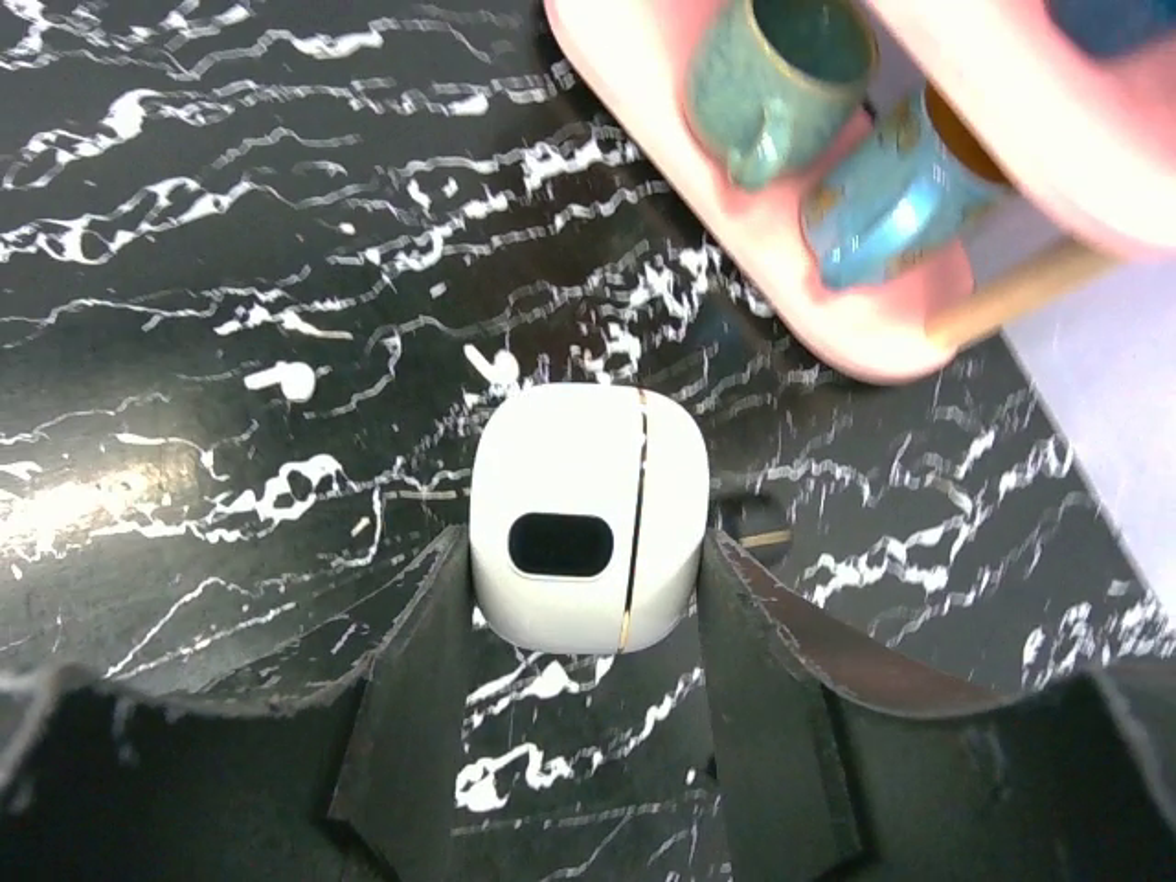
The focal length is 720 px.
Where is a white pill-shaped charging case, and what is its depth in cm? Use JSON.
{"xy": [590, 487], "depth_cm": 12.7}
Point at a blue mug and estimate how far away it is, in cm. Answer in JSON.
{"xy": [921, 179], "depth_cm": 37.8}
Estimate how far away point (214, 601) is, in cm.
32.6
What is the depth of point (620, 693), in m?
0.378
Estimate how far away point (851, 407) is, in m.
0.488
